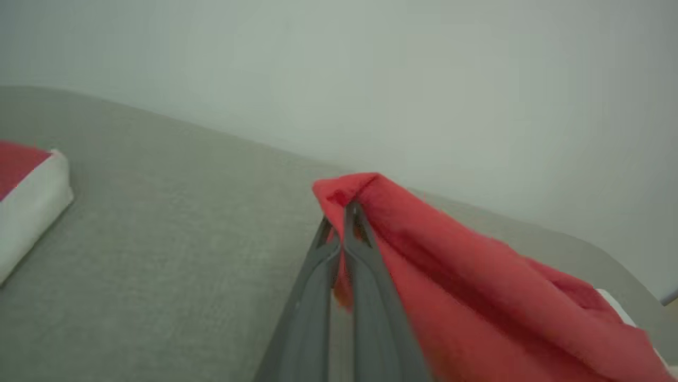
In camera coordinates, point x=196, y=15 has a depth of 409 mm.
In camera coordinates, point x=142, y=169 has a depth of 239 mm.
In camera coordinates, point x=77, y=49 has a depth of 427 mm.
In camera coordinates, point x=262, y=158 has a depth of 324 mm.
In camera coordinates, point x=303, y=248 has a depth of 222 mm.
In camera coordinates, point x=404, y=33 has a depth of 429 mm.
